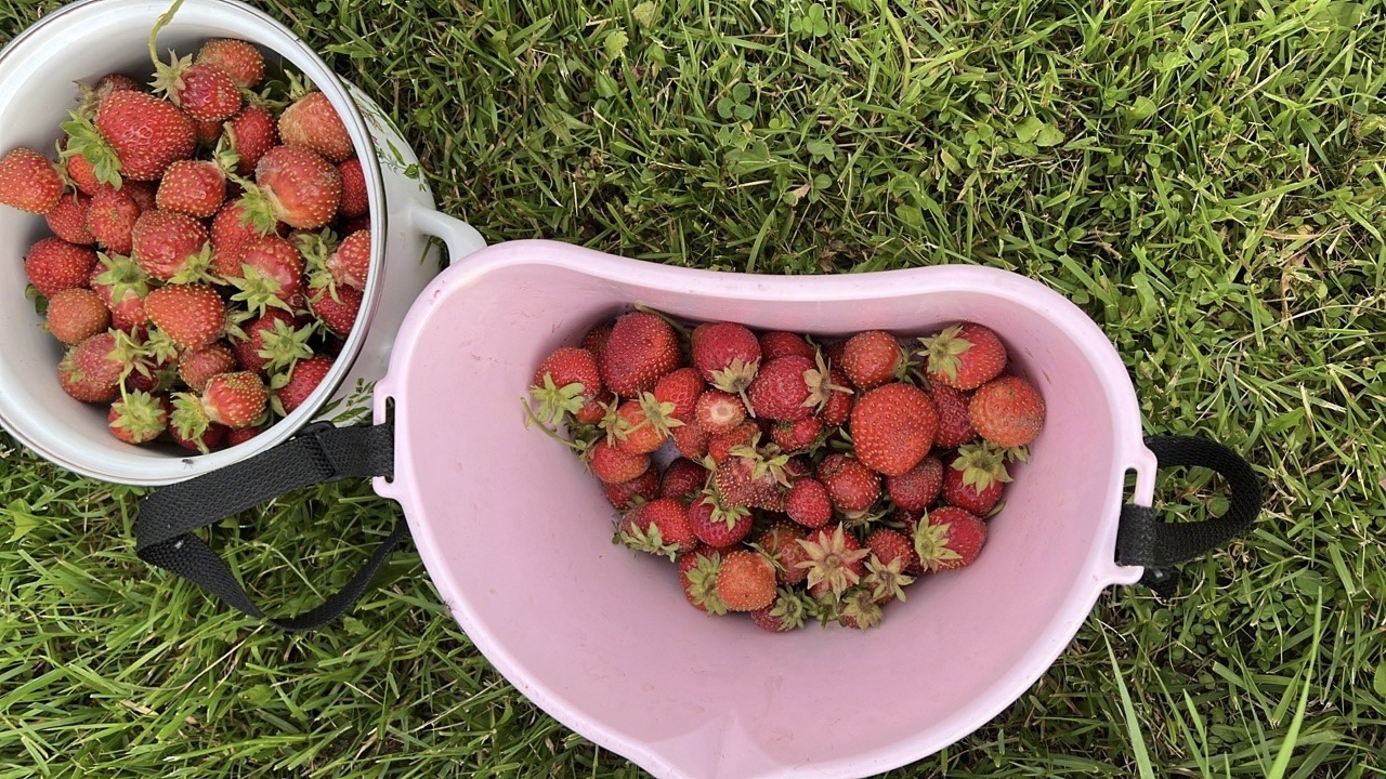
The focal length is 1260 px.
need width of the strawberry near x=292, y=190
A) 7.0 cm B) 3.2 cm
B
